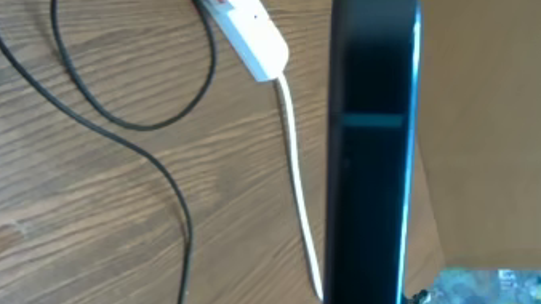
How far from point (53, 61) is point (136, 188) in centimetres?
13.1

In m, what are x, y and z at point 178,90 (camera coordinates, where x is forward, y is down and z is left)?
(0.551, -0.064, 0.093)

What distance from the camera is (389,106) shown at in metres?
0.060

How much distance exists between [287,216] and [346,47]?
61.4 cm

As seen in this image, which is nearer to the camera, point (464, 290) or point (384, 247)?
point (384, 247)

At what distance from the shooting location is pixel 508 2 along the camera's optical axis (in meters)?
0.836

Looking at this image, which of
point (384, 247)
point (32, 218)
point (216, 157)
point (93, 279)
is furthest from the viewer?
point (216, 157)

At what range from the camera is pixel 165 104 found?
1.762ft

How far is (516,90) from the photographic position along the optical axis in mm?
870

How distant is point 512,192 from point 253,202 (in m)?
0.561

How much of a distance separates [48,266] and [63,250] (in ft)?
0.054

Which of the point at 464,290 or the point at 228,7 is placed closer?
the point at 228,7

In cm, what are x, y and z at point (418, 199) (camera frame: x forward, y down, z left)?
(98.6, 9.2, -28.8)

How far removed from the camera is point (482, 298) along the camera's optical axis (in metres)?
1.045

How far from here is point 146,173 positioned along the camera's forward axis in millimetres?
512

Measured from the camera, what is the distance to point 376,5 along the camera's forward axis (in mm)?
58

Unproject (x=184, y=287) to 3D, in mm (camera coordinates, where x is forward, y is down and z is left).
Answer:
(532, 135, 83)

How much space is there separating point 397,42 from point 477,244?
104.0cm

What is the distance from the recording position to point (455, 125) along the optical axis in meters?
0.955

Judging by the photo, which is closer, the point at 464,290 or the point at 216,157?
the point at 216,157

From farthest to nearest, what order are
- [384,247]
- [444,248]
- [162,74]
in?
[444,248]
[162,74]
[384,247]

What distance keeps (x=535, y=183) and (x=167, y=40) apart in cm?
70.3

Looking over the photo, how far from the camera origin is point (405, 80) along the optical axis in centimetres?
6.0
